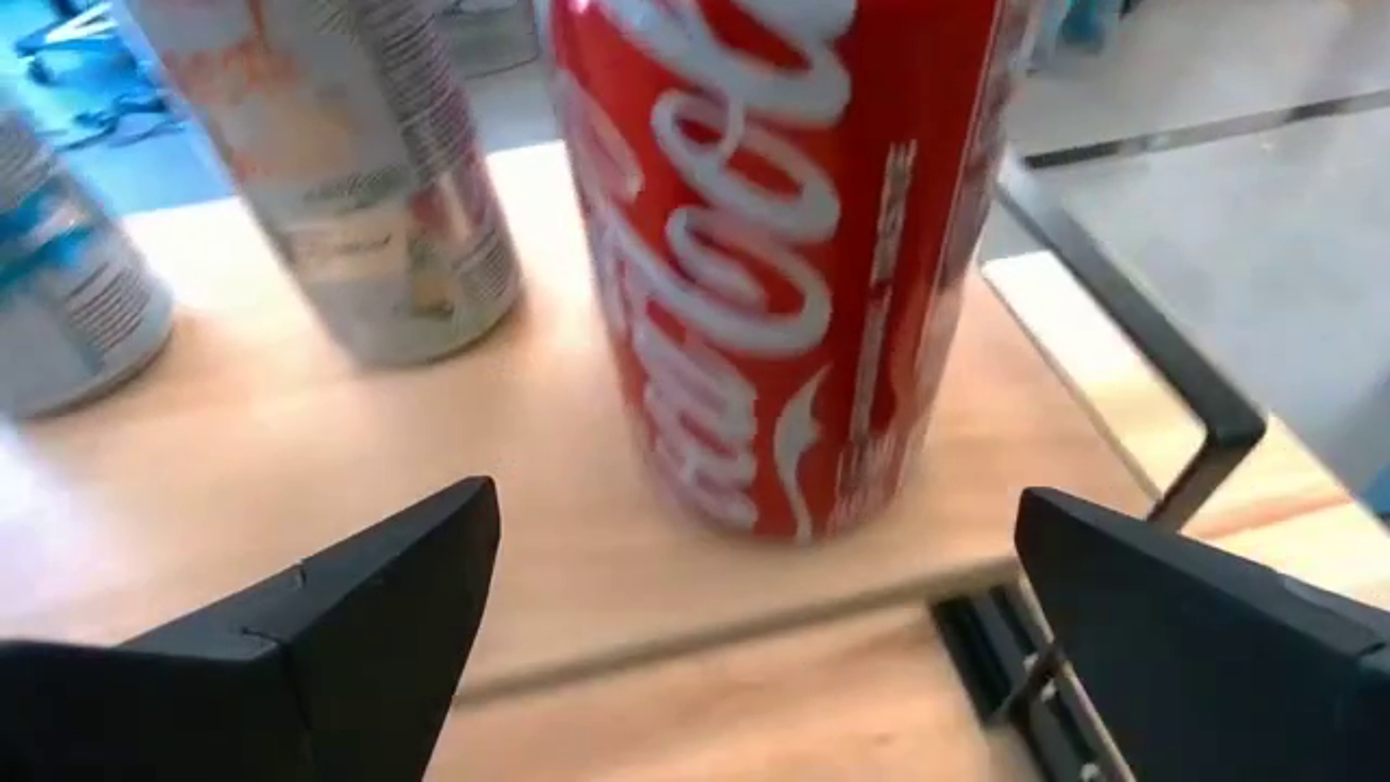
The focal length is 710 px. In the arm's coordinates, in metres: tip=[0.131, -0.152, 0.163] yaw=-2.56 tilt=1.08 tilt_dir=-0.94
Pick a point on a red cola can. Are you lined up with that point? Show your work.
Red cola can: pixel (793, 240)
Spot straight below the gripper: (779, 619)
Gap right in the image ~ 0.003 m
Gap up in the image ~ 0.012 m
Image right, in the arm's axes = (cos(yaw), sin(yaw)) = (cos(-2.56), sin(-2.56)) = (-0.836, -0.549)
Image up, in the arm's axes = (-sin(yaw), cos(yaw)) = (0.549, -0.836)
Move = gap right * image right + gap up * image up = 0.003 * (-0.836, -0.549) + 0.012 * (0.549, -0.836) = (0.004, -0.012) m
Target = tip + move = (0.131, -0.152) + (0.004, -0.012) = (0.135, -0.164) m
Length of the move = sqrt(0.004**2 + (-0.012)**2) = 0.013 m
Lined up (within 0.02 m)? 0.013 < 0.02, so yes
